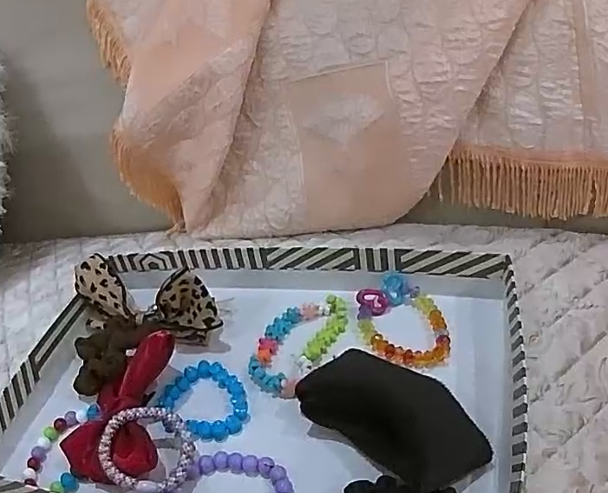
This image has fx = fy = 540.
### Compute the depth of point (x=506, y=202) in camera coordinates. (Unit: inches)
16.7 inches, roughly.

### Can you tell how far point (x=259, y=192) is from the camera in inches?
Looks like 19.5 inches.

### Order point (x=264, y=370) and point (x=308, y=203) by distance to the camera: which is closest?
It looks like point (x=264, y=370) is nearer.

